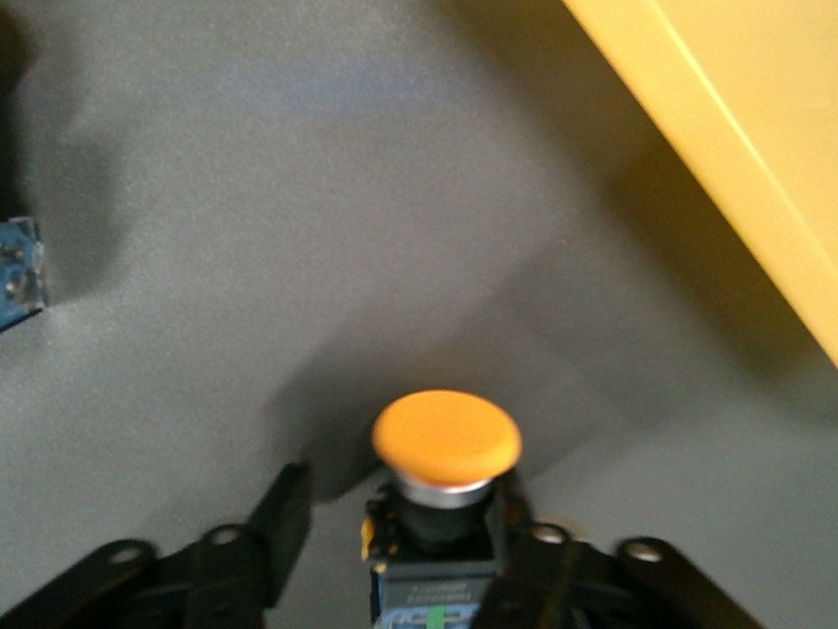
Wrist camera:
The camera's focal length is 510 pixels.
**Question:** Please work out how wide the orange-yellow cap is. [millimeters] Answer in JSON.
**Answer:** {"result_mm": 40}

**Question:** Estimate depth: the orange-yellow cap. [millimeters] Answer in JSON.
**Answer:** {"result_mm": 133}

